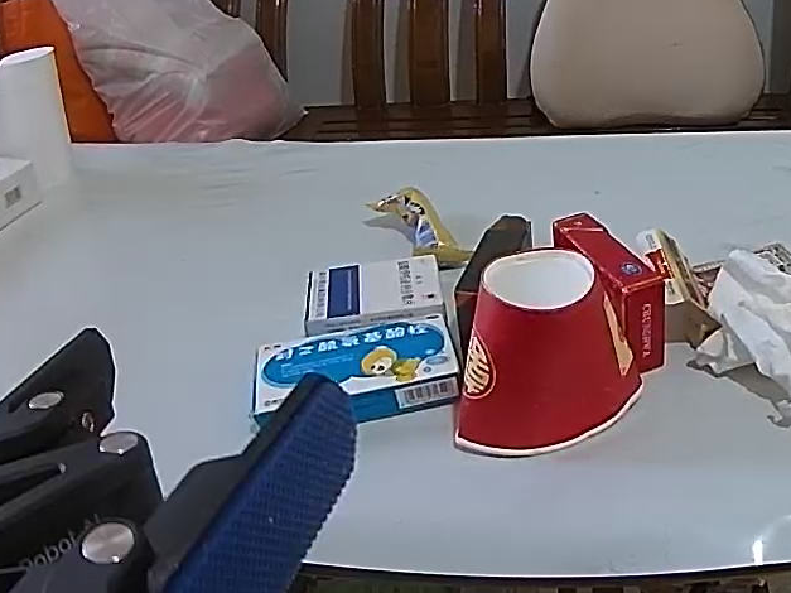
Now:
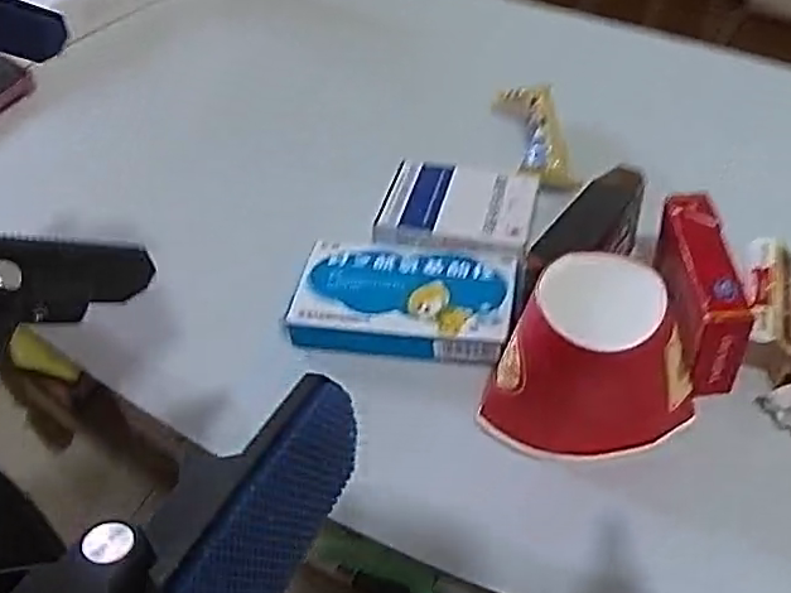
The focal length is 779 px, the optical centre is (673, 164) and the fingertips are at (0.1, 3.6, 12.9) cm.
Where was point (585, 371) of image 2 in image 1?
[545, 341]
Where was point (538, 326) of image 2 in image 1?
[492, 309]
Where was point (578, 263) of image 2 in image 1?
[506, 262]
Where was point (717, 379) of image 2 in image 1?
[649, 351]
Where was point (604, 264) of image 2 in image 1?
[529, 258]
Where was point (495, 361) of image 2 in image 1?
[456, 386]
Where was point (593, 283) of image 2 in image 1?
[526, 269]
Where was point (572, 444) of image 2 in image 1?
[548, 433]
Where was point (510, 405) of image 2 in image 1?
[484, 411]
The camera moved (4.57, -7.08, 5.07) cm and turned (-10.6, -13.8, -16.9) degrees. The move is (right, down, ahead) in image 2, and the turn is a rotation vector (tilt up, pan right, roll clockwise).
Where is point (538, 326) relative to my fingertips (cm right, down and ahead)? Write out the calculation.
Same point in image 1: (492, 309)
Lens distortion: small
Corrected for the turn = (492, 309) rotated by (10.6, 13.8, 16.9) degrees = (670, 133)
Disparity in y = 133 − 326 = -193 px
Pixels from centre = 133 − 164 = -31 px
Depth = (focal length × move down − pixels from centre × move ahead) / disparity = (779 × (-7.08) − (-31) × 5.07) / (-193) = (-5515.32 − (-157.17)) / (-193) = -5358.15 / (-193) = 27.8 cm
Right of the camera ≈ -5.0 cm
Down from the camera ≈ 5.9 cm
From the fingertips = (right, down, depth) − fingertips = (-5.0, 5.9, 27.8) − (0.1, 3.6, 12.9) = (-5.1, 2.3, 14.9) cm
Between the fingers? no
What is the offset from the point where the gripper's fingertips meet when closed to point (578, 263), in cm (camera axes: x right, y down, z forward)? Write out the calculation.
Same point in image 1: (506, 262)
Lens distortion: small
Corrected for the turn = (506, 262) rotated by (10.6, 13.8, 16.9) degrees = (694, 94)
Disparity in y = 94 − 263 = -169 px
Pixels from centre = 94 − 164 = -70 px
Depth = (focal length × move down − pixels from centre × move ahead) / disparity = (779 × (-7.08) − (-70) × 5.07) / (-169) = (-5515.32 − (-354.9)) / (-169) = -5160.42 / (-169) = 30.5 cm
Right of the camera = (x − centre x) × depth / focal length = (578 − 673) × 30.5 / 779 = -3.7 cm
Down from the camera = (y − centre y) × depth / focal length = (263 − 164) × 30.5 / 779 = 3.9 cm
From the fingertips = (right, down, depth) − fingertips = (-3.7, 3.9, 30.5) − (0.1, 3.6, 12.9) = (-3.8, 0.3, 17.6) cm
Between the fingers? no
